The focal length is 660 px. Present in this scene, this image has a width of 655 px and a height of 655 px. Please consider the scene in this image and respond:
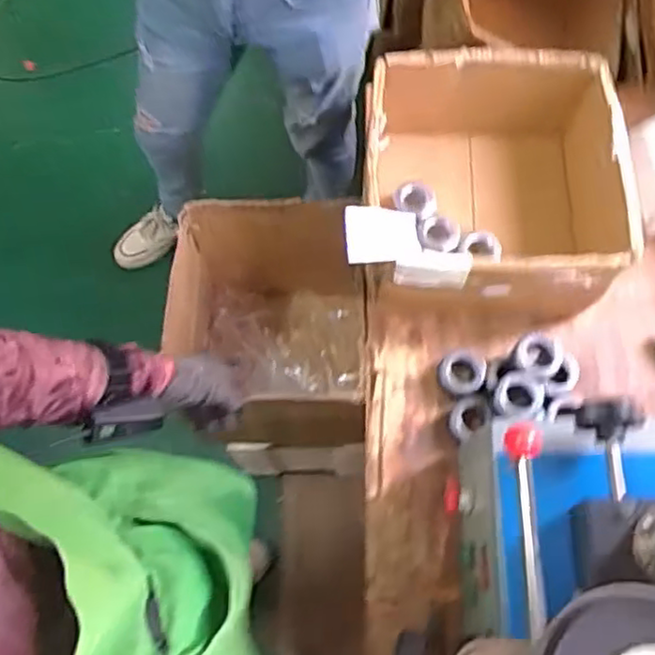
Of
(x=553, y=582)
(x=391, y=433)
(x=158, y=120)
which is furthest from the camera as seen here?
(x=158, y=120)

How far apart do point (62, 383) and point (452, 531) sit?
1.708ft

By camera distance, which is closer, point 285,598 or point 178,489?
point 178,489

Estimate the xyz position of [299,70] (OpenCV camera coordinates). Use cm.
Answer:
(-4.2, -38.9, 100.6)

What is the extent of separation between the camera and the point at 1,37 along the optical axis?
6.275 feet

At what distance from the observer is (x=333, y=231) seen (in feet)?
3.492

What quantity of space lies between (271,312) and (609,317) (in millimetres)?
588

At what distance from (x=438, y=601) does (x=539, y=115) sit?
2.267ft

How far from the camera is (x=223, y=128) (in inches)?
61.69

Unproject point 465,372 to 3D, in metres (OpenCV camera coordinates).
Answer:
(0.186, 0.060, 0.894)

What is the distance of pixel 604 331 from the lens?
38.87 inches

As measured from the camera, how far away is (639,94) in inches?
44.17

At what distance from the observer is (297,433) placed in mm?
1164

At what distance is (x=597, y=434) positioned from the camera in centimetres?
65.3

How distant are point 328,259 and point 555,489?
0.593 metres

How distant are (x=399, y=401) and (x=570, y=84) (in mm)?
502

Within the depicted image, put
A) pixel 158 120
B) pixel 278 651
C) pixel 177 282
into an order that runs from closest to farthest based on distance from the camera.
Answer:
pixel 177 282, pixel 158 120, pixel 278 651

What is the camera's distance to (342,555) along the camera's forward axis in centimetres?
137.1

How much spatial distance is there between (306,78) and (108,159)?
3.376ft

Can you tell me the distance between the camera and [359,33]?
37.11 inches

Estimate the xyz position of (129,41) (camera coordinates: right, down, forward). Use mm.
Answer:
(-584, -841, 1955)

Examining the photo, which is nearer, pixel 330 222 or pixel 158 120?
pixel 330 222

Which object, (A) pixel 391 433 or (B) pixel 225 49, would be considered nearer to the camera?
(A) pixel 391 433
